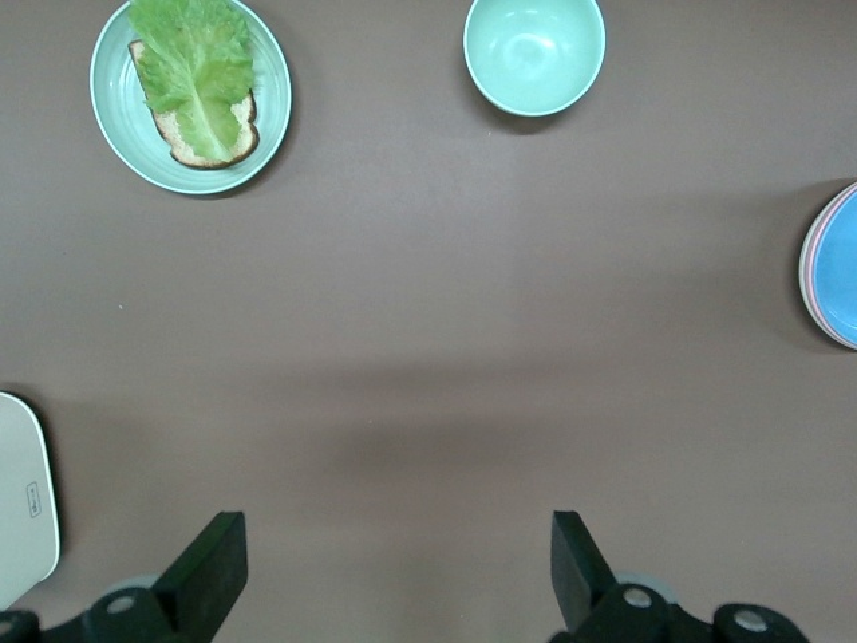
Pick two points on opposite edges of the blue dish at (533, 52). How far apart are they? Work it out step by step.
Physical size ≈ 13.2 cm
Edge pixels: (465, 58), (603, 58)
Size in pixels = 603 − 465 = 138 px
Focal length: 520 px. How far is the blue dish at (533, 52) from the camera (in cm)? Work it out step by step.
Distance = focal length × physical size ÷ size in pixels = 520 × 13.2 ÷ 138 = 49.7 cm
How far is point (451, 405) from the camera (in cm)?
59.3
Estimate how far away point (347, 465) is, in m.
0.602
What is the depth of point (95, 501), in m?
0.606
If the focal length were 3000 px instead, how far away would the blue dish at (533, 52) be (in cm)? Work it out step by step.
Distance = focal length × physical size ÷ size in pixels = 3000 × 13.2 ÷ 138 = 287.0 cm
